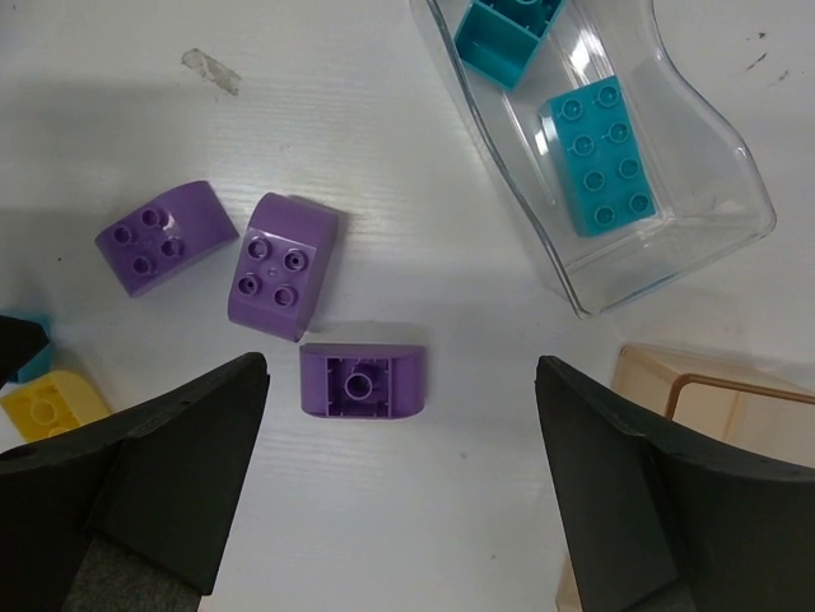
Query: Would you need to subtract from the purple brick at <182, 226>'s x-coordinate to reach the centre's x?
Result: no
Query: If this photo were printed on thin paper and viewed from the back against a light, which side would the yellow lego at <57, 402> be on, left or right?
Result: right
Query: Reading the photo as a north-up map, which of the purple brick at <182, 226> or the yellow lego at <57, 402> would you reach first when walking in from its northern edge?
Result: the purple brick
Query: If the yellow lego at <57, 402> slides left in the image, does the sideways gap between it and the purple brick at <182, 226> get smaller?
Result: no
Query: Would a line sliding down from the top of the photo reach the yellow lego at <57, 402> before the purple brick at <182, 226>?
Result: no
